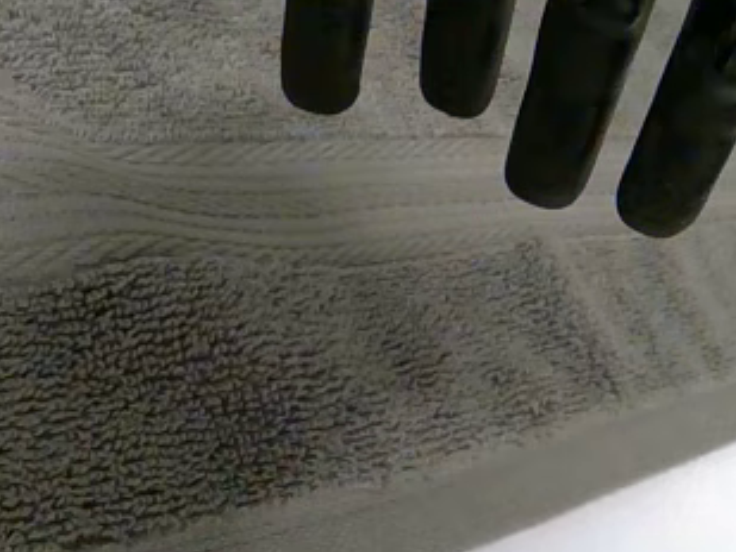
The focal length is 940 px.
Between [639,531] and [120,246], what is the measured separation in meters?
0.15

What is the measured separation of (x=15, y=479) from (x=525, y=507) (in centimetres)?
11.9

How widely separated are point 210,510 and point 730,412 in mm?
181

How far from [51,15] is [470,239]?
0.393 feet

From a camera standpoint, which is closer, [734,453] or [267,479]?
[267,479]

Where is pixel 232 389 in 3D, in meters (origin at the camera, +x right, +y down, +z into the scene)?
(-0.028, 0.024, 0.193)

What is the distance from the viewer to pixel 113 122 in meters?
0.21

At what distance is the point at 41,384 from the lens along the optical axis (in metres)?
0.17

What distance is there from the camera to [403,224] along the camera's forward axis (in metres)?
0.25

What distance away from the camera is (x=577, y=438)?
245 mm

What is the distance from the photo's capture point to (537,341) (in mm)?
254

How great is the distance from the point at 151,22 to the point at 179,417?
106 mm

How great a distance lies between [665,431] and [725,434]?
0.03m

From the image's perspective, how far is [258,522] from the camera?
18.0 centimetres

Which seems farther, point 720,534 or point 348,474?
point 720,534

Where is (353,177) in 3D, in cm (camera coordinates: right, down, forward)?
(-0.4, -2.5, 24.6)

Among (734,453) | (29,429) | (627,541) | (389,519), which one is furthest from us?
(734,453)

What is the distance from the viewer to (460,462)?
21.7cm

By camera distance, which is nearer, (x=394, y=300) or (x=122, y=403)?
(x=122, y=403)

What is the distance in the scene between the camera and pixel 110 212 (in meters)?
0.20

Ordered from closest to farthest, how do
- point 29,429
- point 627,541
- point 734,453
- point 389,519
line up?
point 29,429, point 389,519, point 627,541, point 734,453

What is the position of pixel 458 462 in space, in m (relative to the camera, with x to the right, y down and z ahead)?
(0.021, 0.044, 0.217)

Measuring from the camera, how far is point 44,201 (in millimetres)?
191
